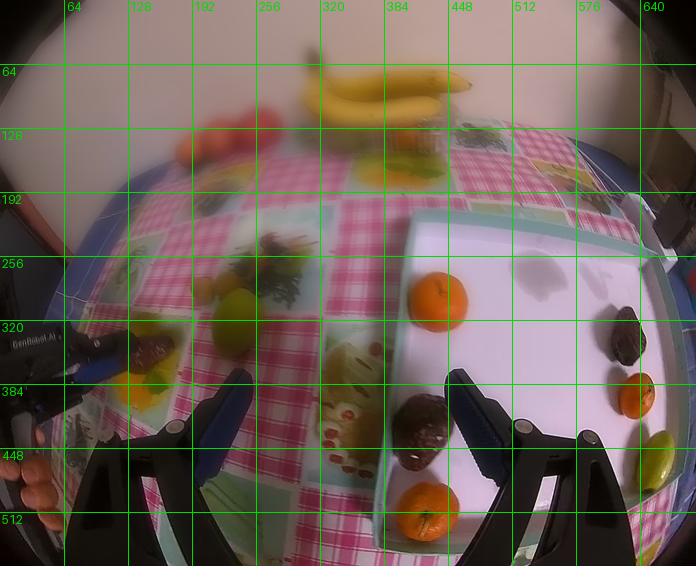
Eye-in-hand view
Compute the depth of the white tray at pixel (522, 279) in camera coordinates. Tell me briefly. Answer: That's 18.1 cm.
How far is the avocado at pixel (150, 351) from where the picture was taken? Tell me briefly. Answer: I'd estimate 18.2 cm.
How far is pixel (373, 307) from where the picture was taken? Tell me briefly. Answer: About 19.7 cm.
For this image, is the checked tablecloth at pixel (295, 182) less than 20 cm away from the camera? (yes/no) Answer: no
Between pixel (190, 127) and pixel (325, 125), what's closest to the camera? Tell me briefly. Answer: Closer: pixel (325, 125)
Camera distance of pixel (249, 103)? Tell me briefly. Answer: I'd estimate 37.3 cm.
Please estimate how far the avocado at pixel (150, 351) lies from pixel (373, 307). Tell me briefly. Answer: roughly 19.3 cm
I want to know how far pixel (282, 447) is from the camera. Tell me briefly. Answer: 15.6 cm.
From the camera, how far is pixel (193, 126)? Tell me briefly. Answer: Roughly 40.8 cm.
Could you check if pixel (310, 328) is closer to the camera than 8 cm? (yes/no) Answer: no
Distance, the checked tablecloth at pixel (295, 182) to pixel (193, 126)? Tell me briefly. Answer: About 37.0 cm, straight-line.
